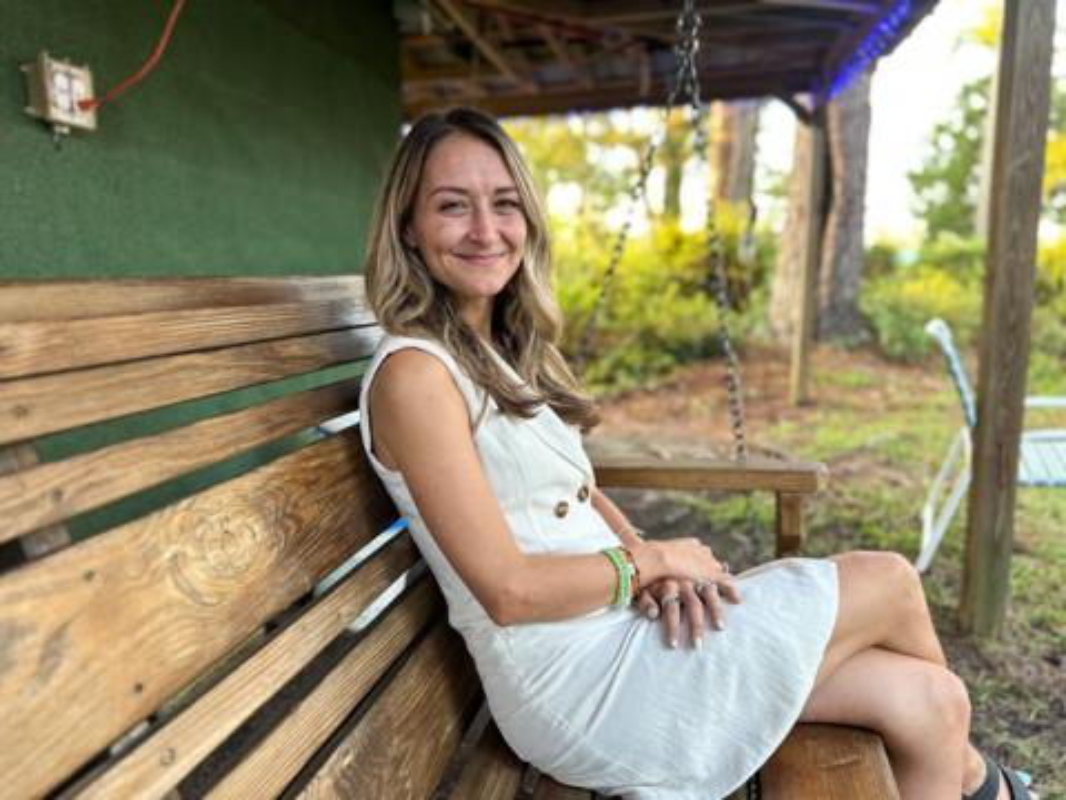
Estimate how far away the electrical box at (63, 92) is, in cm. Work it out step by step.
Endpoints: (55, 57), (56, 135)
True size ≈ 20.1 cm
Size in pixels = √((56 - 55)² + (135 - 57)²) = 78 px
Focal length ≈ 860 px
Distance from the camera = focal length × true size / size in pixels = 860 × 20.1 / 78 = 221.6 cm
